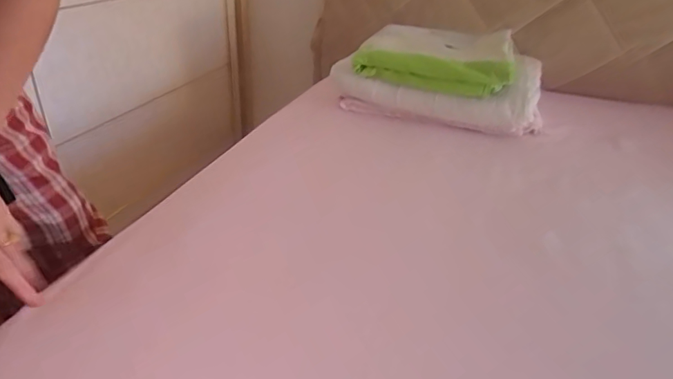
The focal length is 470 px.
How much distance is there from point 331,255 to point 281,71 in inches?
29.11

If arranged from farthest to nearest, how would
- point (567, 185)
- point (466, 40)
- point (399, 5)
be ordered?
point (399, 5)
point (466, 40)
point (567, 185)

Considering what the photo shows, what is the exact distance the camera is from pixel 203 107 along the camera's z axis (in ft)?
4.648

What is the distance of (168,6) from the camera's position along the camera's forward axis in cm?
120.8

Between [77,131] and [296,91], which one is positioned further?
[296,91]

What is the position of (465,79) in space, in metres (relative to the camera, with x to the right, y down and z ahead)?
(0.229, -0.195, 0.841)

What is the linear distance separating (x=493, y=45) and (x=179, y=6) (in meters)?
0.809

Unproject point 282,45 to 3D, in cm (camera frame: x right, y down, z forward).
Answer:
(-16.0, -42.5, 139.5)

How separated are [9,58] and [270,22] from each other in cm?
107.3

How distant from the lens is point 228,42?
142.0cm

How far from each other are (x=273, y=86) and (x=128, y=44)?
44.6 centimetres

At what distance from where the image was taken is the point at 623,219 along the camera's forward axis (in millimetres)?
625

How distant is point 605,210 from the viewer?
645 mm

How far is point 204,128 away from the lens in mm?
1422

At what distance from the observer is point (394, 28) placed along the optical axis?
1.083 m

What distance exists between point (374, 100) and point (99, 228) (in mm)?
529

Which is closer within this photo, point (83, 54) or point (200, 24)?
point (83, 54)

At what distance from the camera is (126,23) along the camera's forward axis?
1.114m

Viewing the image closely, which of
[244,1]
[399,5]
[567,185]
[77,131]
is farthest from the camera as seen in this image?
[244,1]

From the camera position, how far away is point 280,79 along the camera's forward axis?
1429 mm

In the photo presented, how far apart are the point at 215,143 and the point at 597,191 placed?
1078mm

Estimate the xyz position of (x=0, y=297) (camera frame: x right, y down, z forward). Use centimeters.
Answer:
(-53.0, 17.0, 74.6)
